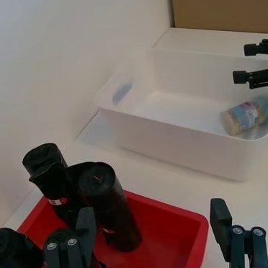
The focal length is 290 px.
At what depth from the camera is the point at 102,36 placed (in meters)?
0.62

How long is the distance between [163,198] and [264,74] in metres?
0.24

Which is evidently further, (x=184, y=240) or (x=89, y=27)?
(x=89, y=27)

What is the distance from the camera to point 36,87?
1.638 ft

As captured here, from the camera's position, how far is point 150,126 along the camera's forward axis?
0.46 meters

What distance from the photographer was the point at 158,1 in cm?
78.9

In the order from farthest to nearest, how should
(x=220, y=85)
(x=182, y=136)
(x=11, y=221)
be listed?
(x=220, y=85), (x=11, y=221), (x=182, y=136)

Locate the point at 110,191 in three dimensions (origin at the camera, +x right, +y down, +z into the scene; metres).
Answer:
(-0.025, 0.063, 0.315)

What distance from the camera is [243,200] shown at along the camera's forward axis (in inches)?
17.25

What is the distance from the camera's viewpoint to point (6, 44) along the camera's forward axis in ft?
1.43

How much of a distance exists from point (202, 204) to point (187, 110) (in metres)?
0.22

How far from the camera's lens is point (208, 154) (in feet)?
1.43

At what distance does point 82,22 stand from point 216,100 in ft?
1.04

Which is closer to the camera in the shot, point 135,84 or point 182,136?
point 182,136

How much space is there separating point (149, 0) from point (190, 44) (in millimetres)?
165

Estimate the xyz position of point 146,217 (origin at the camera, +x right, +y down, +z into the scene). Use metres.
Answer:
(0.017, 0.119, 0.414)

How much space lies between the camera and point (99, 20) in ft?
1.96
